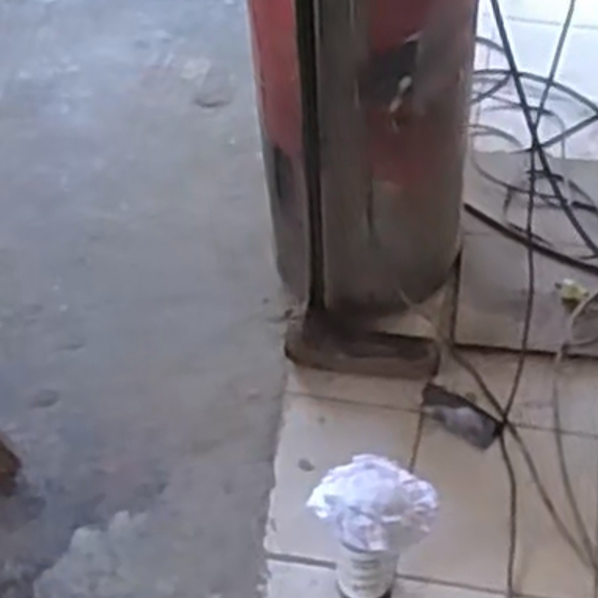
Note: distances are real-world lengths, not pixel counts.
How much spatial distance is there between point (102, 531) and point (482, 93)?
1381mm

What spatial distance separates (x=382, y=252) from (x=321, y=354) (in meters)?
0.213

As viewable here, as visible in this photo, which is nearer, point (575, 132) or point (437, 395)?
point (437, 395)

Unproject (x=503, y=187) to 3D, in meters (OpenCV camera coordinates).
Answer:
(0.435, -0.238, 2.229)

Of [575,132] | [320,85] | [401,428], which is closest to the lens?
[320,85]

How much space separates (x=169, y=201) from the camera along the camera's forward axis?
7.537 ft

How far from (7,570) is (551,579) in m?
0.846

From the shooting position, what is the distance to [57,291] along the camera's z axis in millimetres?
2162

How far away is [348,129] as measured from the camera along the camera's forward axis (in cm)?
170.6

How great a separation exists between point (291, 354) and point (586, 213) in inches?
27.51

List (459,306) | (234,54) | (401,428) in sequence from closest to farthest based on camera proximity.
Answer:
(401,428) → (459,306) → (234,54)

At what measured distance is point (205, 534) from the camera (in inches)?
68.75

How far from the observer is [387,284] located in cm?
197.1

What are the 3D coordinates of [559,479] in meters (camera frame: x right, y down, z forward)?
(0.438, 0.303, 1.768)

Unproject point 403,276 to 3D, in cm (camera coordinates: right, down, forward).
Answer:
(19.5, -4.3, 197.8)

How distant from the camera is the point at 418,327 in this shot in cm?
198.9

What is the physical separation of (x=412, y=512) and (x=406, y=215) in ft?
1.924

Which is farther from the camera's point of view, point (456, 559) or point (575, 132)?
point (575, 132)

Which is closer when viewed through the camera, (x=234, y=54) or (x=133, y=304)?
(x=133, y=304)

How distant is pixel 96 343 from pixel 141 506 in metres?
0.400

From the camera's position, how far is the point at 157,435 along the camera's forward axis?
1903mm

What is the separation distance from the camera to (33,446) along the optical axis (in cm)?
190.2

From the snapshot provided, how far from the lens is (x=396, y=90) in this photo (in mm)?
1662
